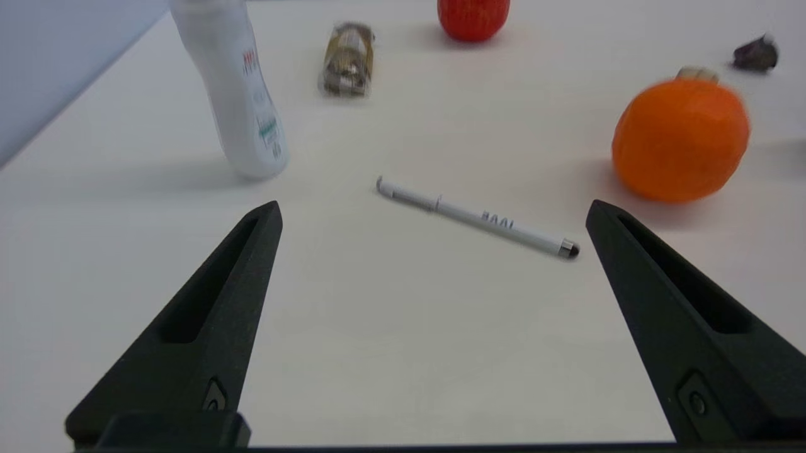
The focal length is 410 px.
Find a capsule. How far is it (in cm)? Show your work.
Location: (755, 54)
Edge pixels: (748, 43), (763, 73)
Span in the image = √((763 - 748)² + (73 - 43)²) = 34 px
Actual span ≈ 3.4 cm
Depth = focal length · actual span / span in the image = 410 · 3.4 / 34 = 41.0 cm
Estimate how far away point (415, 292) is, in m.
0.23
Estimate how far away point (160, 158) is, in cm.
31.7
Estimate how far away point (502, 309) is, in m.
0.22
